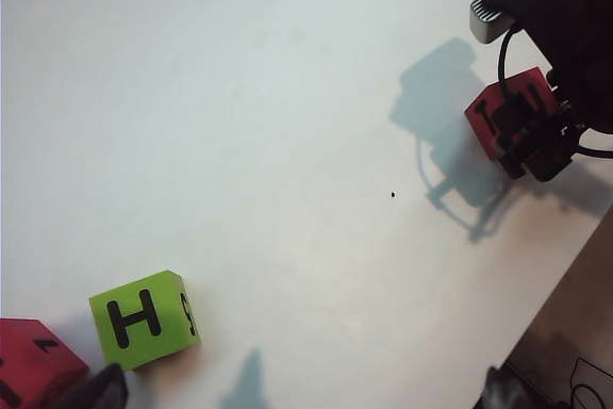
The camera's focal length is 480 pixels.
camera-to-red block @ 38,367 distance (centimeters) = 29.3
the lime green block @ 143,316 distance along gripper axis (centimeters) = 16.7
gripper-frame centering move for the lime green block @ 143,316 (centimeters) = 12.4 to the left, 14.1 down
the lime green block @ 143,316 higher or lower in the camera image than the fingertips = higher
